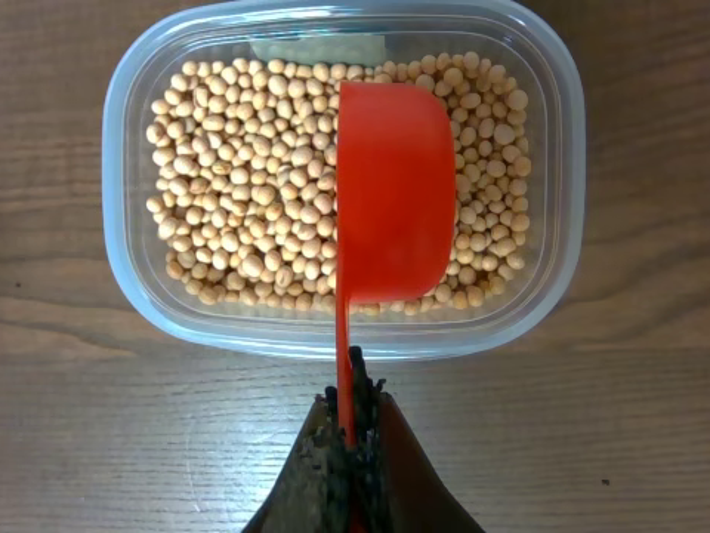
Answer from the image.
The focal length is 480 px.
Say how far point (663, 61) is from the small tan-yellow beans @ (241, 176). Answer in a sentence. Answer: The distance of point (663, 61) from the small tan-yellow beans @ (241, 176) is about 190 millimetres.
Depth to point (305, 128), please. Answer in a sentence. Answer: The z-distance from the camera to point (305, 128) is 177 millimetres.
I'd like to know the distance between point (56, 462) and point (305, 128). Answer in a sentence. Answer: In the real scene, point (56, 462) and point (305, 128) are separated by 225 millimetres, point to point.
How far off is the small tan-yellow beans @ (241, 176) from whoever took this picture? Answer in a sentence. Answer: The estimated depth of the small tan-yellow beans @ (241, 176) from the camera is 176 millimetres.
